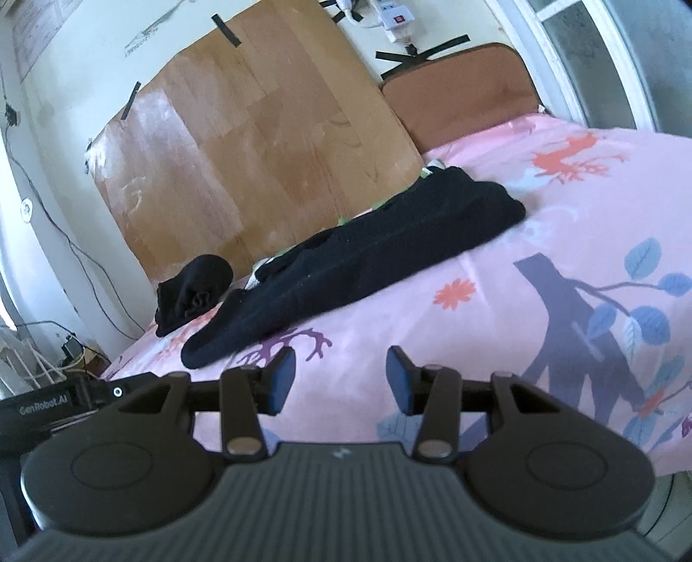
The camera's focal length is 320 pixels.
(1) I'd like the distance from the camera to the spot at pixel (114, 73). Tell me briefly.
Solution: Maybe 55.7 cm.
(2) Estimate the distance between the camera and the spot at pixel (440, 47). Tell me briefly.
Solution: Estimated at 51.5 cm.
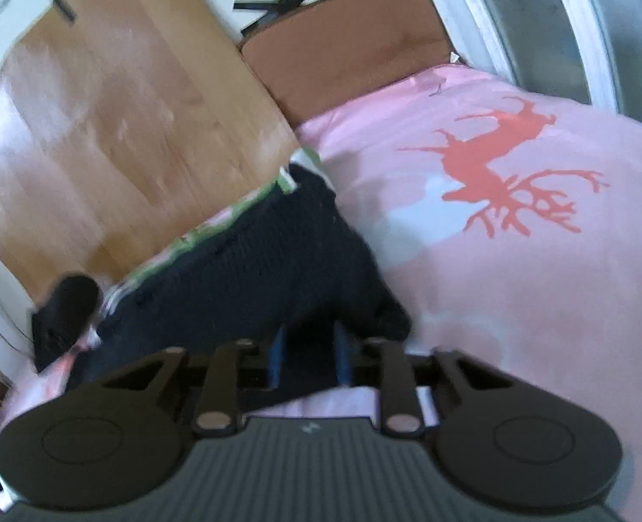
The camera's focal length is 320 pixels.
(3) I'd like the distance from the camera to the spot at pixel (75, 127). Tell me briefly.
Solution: Maybe 39.5 cm.
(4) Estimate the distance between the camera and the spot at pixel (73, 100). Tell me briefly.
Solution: Estimated at 37.0 cm.
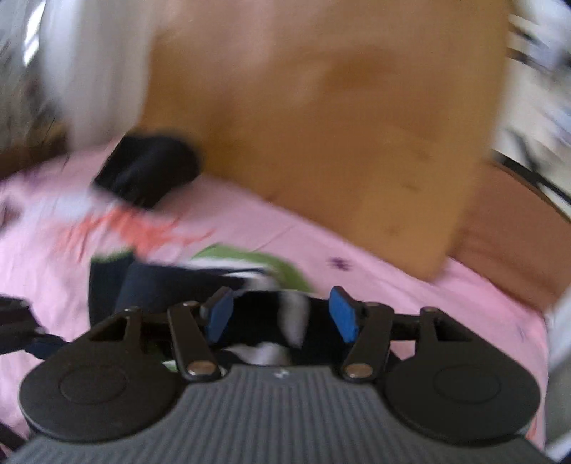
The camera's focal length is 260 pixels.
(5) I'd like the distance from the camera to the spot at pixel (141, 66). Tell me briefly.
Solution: Maybe 46.5 cm.
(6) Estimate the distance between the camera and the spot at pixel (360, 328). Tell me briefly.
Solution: Estimated at 7.7 cm.
